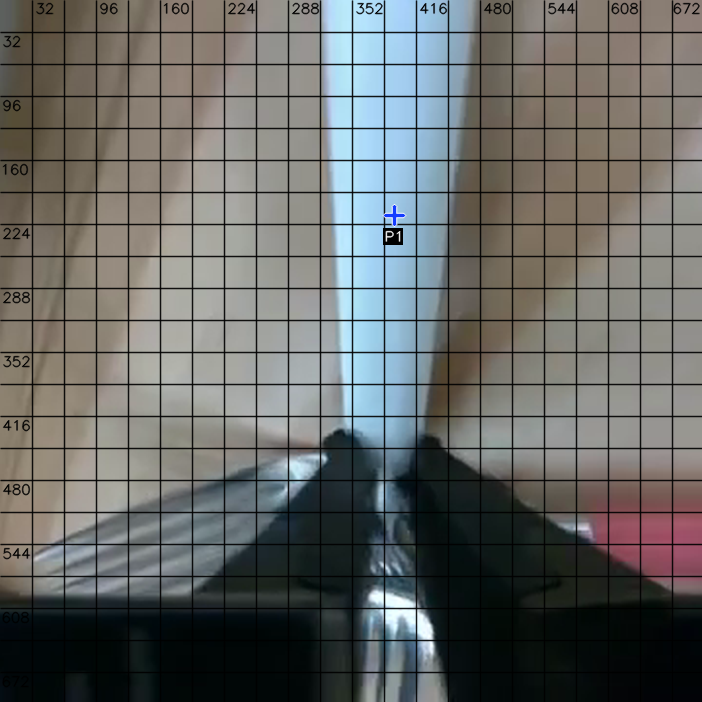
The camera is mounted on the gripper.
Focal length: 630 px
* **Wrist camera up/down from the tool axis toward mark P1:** Up
